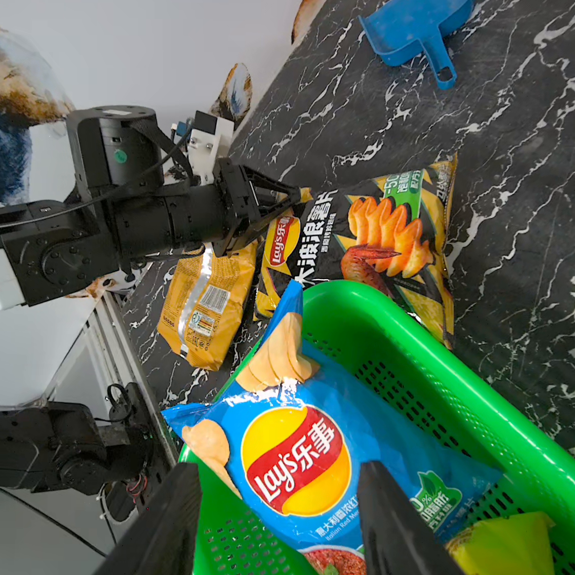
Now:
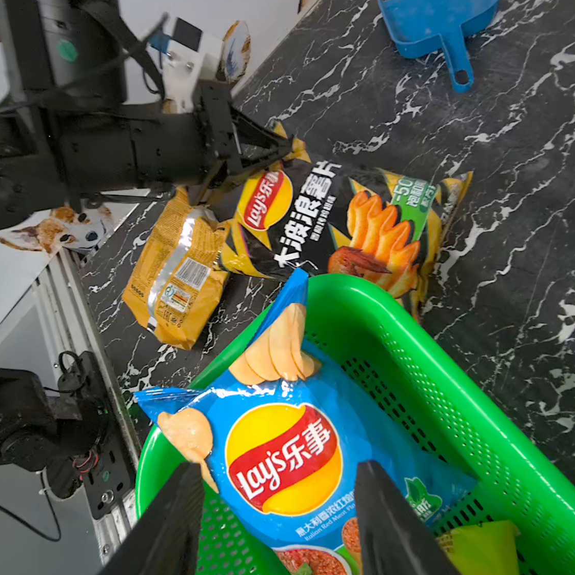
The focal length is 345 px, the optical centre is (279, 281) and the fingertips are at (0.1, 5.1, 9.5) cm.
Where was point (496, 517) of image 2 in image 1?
[527, 508]
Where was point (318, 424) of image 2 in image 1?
[322, 424]
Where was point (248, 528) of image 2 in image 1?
[272, 530]
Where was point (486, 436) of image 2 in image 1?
[488, 422]
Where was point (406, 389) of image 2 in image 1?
[421, 386]
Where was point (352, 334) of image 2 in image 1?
[361, 337]
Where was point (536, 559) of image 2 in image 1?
out of view
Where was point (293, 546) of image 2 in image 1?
[316, 547]
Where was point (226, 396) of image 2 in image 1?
[236, 404]
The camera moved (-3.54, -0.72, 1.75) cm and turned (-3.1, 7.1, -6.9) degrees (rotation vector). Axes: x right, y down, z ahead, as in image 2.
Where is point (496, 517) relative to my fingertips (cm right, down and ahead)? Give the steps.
Same point in image 1: (527, 508)
Lens distortion: small
Corrected for the turn = (527, 508) rotated by (3.1, -7.1, 6.9) degrees = (436, 490)
Shift in x = 436 - 496 = -60 px
Pixels from centre = 436 - 279 = 157 px
Depth = (focal length * move right - pixels from centre * move ahead) / shift = (345 * (-3.54) - 157 * 1.75) / (-60) = (-1221.3 - 274.75) / (-60) = -1496.05 / (-60) = 24.9 cm
Right of the camera: about 15.7 cm
Down from the camera: about 15.9 cm
Offset = (right, down, depth) - fingertips = (15.7, 15.9, 24.9) - (0.1, 5.1, 9.5) = (15.6, 10.8, 15.4) cm
Between the fingers? no
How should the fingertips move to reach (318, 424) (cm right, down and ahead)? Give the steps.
Same point in image 1: (322, 424)
Lens distortion: small
Corrected for the turn = (322, 424) rotated by (3.1, -7.1, 6.9) degrees = (263, 403)
Shift in x = 263 - 318 = -55 px
Pixels from centre = 263 - 279 = -16 px
Depth = (focal length * move right - pixels from centre * move ahead) / shift = (345 * (-3.54) - (-16) * 1.75) / (-55) = (-1221.3 - (-28)) / (-55) = -1193.3 / (-55) = 21.7 cm
Right of the camera: about 2.5 cm
Down from the camera: about 8.4 cm
Offset = (right, down, depth) - fingertips = (2.5, 8.4, 21.7) - (0.1, 5.1, 9.5) = (2.4, 3.3, 12.2) cm
Between the fingers? no
